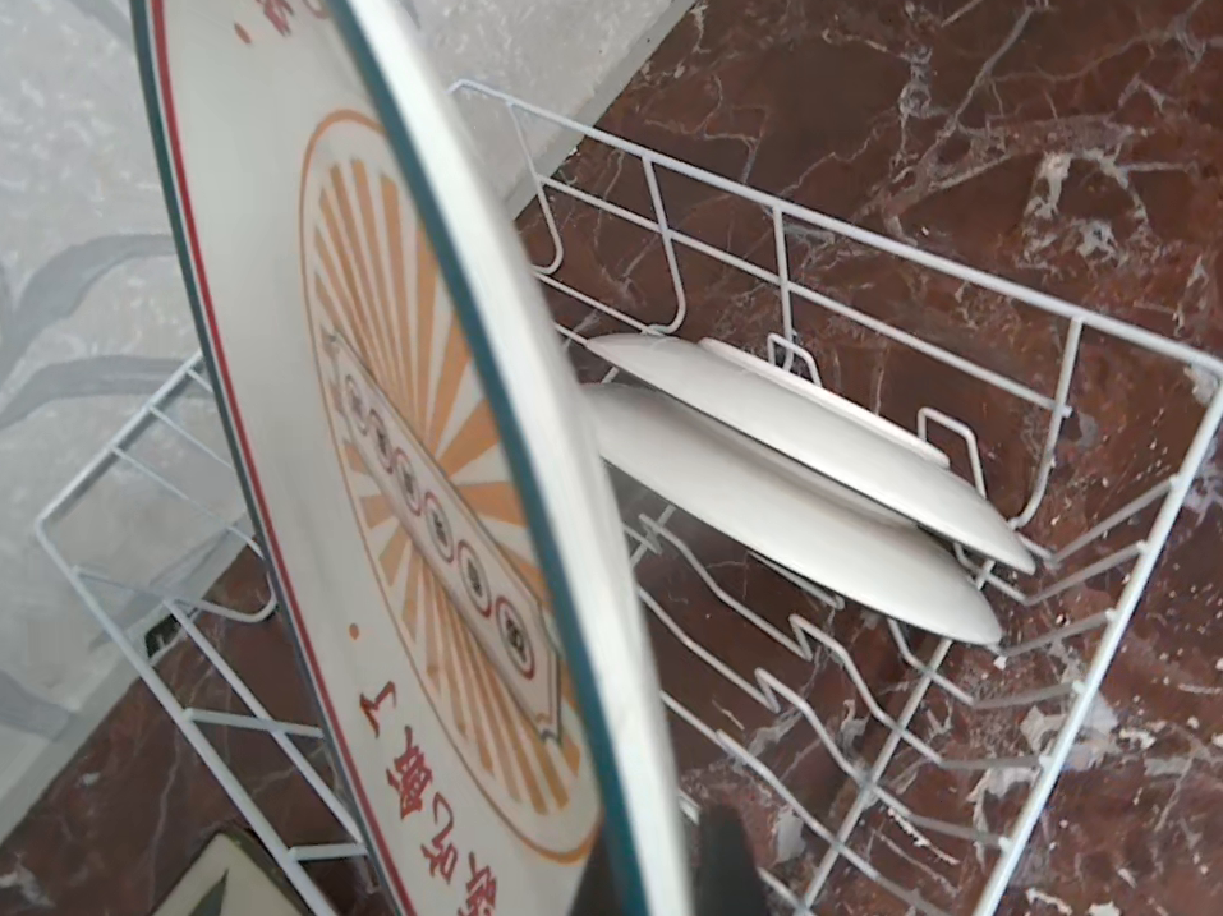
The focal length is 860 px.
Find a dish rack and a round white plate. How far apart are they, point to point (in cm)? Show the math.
Dish rack: pixel (881, 741), depth ≈ 38.7 cm
Round white plate: pixel (787, 512), depth ≈ 26.5 cm
Offset in the image plane ≈ 13.0 cm
Depth offset = 38.7 - 26.5 = 12.2 cm
Straight-line distance = sqrt(offset in the image plane^2 + depth offset^2) = sqrt(13.0^2 + 12.2^2) = 17.8 cm
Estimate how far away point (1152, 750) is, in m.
0.359
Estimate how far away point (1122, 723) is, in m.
0.367
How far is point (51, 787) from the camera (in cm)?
49.1
